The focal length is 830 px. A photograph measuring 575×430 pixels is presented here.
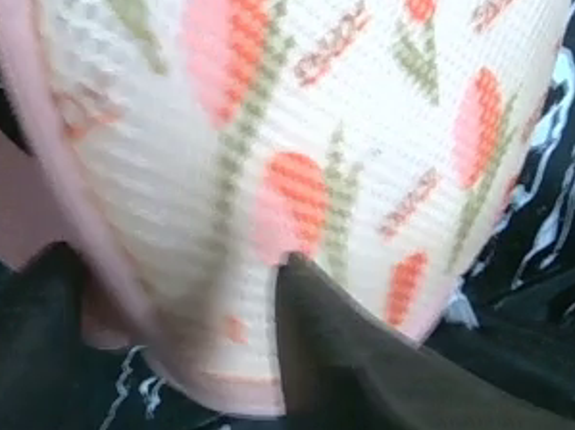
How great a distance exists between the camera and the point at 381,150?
0.162 metres

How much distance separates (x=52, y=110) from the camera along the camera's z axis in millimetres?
116

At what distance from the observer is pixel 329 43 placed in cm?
14.3

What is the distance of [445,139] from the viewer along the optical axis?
0.579ft

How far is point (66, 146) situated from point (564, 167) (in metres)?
0.280

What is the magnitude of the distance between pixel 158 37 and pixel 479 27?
0.256 feet

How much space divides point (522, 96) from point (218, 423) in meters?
0.155

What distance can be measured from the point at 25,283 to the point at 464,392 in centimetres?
6.6

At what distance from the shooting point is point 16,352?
4.12 inches

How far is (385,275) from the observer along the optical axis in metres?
0.177

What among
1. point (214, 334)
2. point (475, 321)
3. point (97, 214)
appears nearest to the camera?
point (97, 214)

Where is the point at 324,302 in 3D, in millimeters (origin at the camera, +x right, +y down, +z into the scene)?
(5, 12, 118)

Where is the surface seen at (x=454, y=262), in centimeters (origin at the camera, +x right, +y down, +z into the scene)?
(3.8, 1.1, 19.8)

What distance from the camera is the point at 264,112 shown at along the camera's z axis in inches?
5.40

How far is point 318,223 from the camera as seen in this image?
154 mm

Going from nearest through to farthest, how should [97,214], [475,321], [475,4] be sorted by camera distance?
[97,214]
[475,4]
[475,321]

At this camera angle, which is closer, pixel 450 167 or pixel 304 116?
pixel 304 116

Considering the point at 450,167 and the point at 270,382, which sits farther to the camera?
the point at 450,167

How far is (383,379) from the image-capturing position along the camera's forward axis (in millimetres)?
89

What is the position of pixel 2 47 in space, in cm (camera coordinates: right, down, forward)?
(-4.0, -2.3, 11.1)

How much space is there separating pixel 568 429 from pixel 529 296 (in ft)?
1.098

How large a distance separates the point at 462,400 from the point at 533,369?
0.178m

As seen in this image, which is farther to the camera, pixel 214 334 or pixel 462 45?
pixel 462 45
